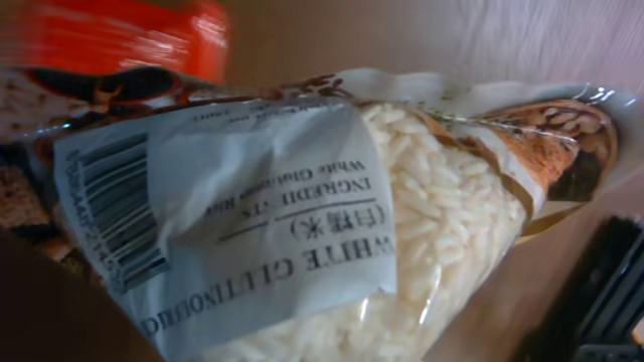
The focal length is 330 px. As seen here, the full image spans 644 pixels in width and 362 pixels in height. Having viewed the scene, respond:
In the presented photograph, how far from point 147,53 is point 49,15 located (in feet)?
0.115

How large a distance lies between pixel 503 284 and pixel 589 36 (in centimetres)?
17.9

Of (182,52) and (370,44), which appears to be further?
(370,44)

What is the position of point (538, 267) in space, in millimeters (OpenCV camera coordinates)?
(174, 70, 256)

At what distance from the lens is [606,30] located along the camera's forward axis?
7.58 inches

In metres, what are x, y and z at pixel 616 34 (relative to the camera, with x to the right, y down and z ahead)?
(0.178, -0.087, 0.194)

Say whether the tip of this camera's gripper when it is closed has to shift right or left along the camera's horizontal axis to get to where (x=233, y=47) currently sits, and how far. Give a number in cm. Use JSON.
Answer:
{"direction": "left", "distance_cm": 4.2}

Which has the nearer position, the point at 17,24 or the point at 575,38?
the point at 17,24

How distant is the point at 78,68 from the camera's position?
0.126 meters

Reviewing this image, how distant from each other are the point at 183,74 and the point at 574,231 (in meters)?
0.289

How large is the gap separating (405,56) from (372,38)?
0.021 m

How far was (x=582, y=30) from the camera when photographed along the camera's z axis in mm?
190

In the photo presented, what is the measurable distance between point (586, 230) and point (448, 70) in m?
0.179

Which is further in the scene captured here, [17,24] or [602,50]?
[602,50]

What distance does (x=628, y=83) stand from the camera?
208 mm

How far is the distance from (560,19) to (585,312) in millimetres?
224

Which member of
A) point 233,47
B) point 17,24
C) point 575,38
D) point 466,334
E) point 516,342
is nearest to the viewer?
point 516,342

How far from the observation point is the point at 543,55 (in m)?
0.192

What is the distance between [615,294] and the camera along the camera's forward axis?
253mm

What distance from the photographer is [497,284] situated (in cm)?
25.4

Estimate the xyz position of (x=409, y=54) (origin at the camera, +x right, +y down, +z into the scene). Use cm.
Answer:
(4.9, -6.9, 17.8)

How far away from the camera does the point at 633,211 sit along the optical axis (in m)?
0.250

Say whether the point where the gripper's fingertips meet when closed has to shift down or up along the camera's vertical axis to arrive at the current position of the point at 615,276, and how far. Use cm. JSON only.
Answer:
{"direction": "down", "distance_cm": 3.9}

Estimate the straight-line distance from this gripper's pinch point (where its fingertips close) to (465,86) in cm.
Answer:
15.6

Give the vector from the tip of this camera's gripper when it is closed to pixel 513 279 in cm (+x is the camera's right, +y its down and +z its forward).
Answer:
(15.3, 4.3, 16.0)

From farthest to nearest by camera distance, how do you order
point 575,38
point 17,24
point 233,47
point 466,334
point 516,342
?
point 466,334 → point 575,38 → point 233,47 → point 17,24 → point 516,342

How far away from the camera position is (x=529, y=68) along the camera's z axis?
193 mm
